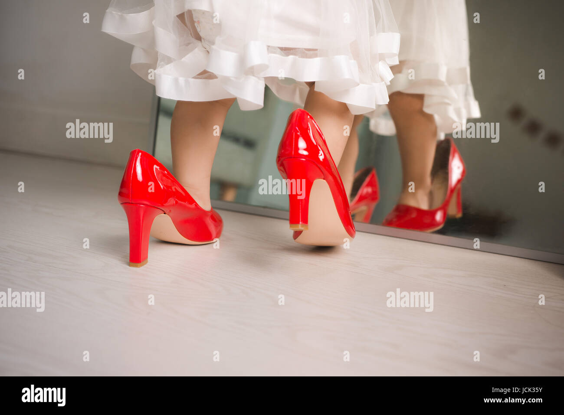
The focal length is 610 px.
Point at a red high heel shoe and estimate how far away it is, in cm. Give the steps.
Position in the image: (312, 184)
Opposite edges: (294, 111), (329, 245)
Span in pixels = sqrt((329 - 294)^2 + (245 - 111)^2) = 138 px
Real span ≈ 17.4 cm
Distance from the camera = focal length * real span / span in pixels = 610 * 17.4 / 138 = 76.9 cm
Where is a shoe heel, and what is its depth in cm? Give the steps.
Position in the image: (300, 185)
Opposite edges: (299, 158), (299, 230)
Span in pixels = 230 - 158 = 72 px
Real span ≈ 8.9 cm
Distance from the camera = focal length * real span / span in pixels = 610 * 8.9 / 72 = 75.4 cm
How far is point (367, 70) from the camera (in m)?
0.779
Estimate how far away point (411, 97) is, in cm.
108.4
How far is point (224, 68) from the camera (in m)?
0.718
